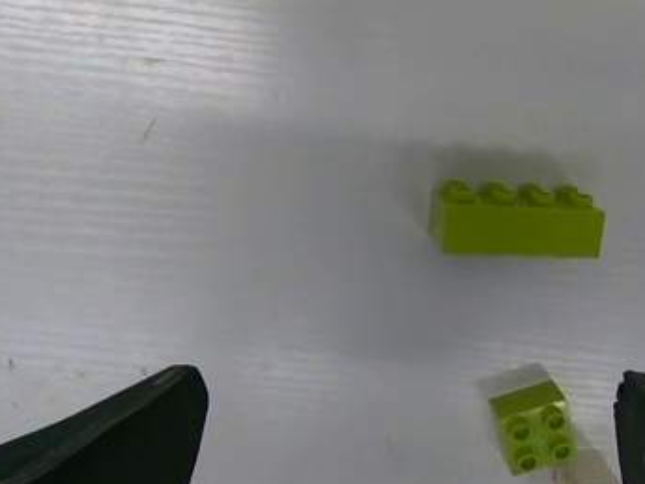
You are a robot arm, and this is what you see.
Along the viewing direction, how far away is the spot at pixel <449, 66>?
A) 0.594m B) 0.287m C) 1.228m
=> B
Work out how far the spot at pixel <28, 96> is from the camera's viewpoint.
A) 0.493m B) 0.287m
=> B
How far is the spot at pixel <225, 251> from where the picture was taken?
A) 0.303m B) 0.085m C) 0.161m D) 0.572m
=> A
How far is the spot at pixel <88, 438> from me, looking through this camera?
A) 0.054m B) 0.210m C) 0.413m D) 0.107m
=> D
